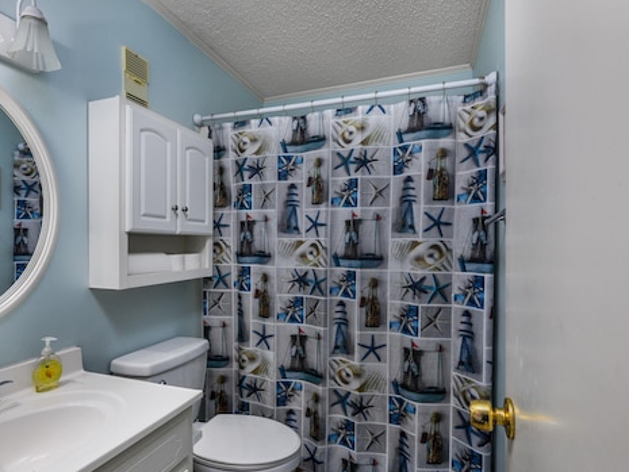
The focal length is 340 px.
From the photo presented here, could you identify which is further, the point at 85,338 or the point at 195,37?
the point at 195,37

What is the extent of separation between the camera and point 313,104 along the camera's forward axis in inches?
68.0

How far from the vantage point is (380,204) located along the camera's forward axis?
1.65 meters

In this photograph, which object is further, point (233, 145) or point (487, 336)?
point (233, 145)

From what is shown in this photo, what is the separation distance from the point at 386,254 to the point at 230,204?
2.88 feet

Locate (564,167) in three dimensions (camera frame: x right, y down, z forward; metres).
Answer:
(0.26, -0.07, 0.38)

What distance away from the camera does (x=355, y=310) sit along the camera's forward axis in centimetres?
167

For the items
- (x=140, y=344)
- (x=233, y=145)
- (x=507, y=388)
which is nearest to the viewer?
(x=507, y=388)

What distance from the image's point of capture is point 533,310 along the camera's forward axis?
0.47 m

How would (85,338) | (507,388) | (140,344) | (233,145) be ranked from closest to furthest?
(507,388) → (85,338) → (140,344) → (233,145)

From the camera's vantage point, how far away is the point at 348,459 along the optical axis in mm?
1671

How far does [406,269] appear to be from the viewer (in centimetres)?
159

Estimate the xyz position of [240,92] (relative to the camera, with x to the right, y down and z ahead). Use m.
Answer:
(-0.52, -0.99, 2.39)

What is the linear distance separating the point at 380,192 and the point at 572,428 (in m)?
1.37

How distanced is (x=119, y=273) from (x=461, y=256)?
1.39 meters

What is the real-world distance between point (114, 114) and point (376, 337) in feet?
4.81

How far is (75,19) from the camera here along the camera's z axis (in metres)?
1.29

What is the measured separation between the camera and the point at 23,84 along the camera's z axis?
1114 millimetres

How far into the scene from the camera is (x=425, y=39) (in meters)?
1.97

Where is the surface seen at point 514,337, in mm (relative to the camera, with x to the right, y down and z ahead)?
(330, 170, 580)

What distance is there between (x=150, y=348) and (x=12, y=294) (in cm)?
62

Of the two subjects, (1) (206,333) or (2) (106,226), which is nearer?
(2) (106,226)

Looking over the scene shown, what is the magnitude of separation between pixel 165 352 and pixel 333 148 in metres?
1.24
